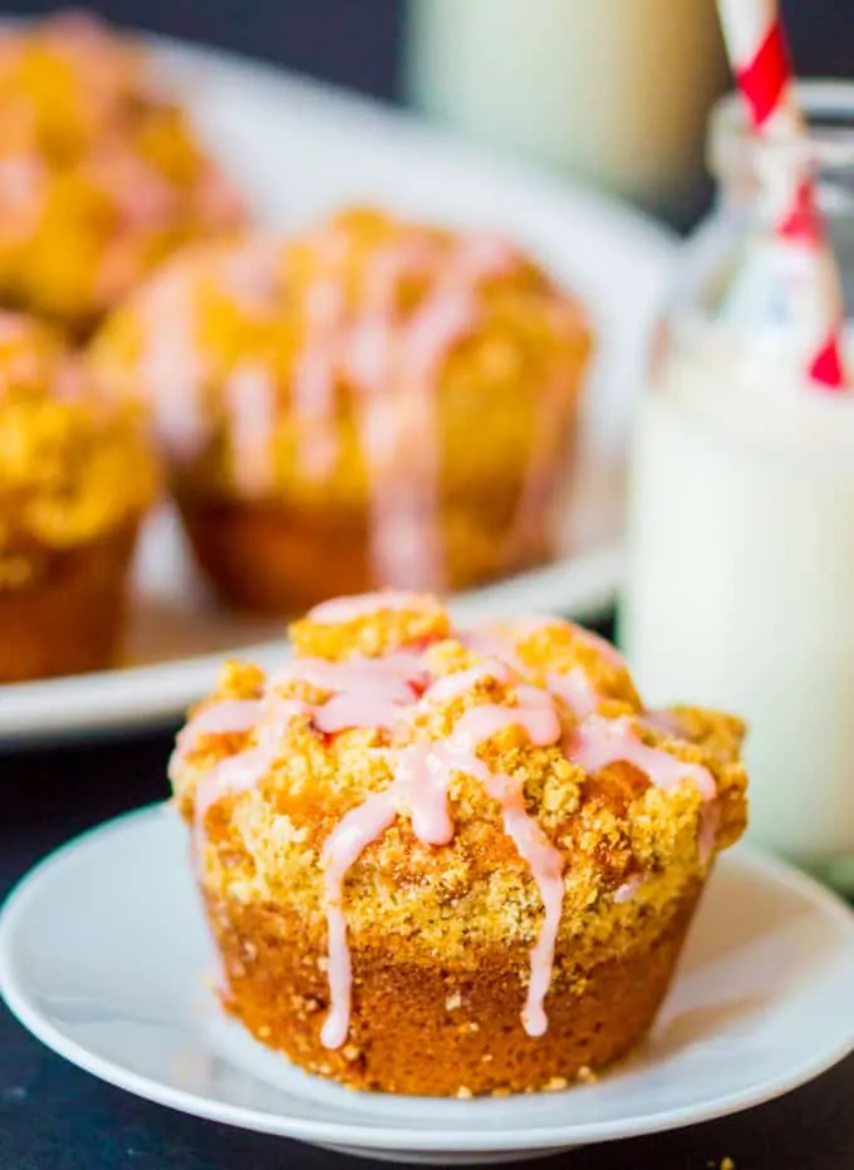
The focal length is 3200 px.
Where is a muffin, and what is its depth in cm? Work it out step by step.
Pixel: (452, 849)
Opposite edges: (186, 819), (708, 869)
Span in the image = sqrt((708 - 186)^2 + (869 - 819)^2) = 524 px
Physical span: about 7.3 cm
Distance from the camera = focal length * physical span / span in the image = 3200 * 7.3 / 524 = 44.6 cm
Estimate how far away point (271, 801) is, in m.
0.441
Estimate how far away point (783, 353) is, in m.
0.528
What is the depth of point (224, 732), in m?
0.456
